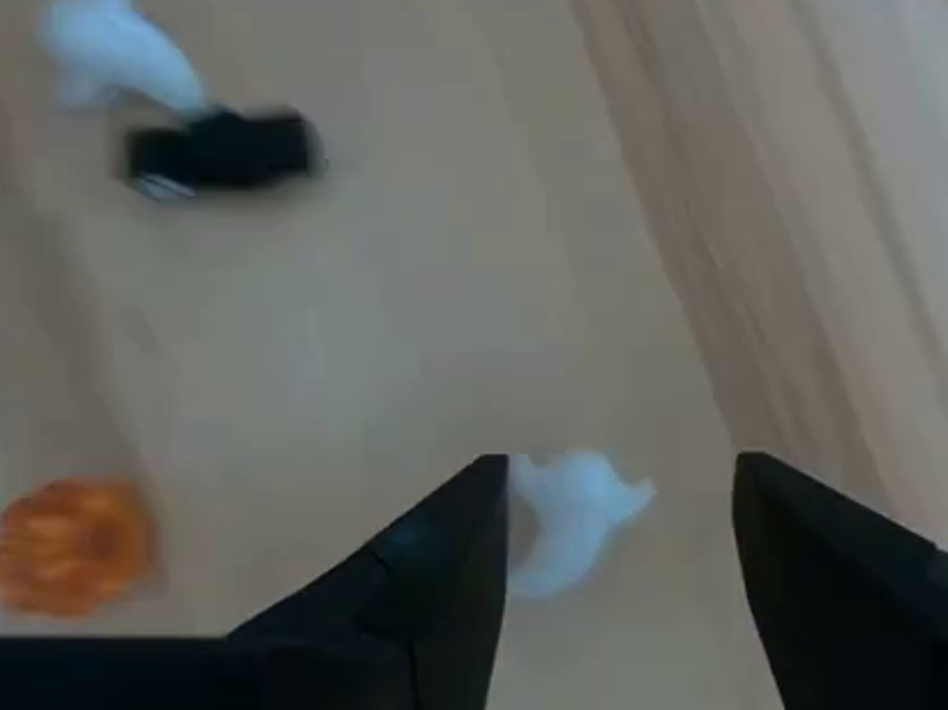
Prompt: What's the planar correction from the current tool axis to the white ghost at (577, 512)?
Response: left by 0.2 in, down by 1.1 in

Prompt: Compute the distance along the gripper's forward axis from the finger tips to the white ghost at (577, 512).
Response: ~1.4 in

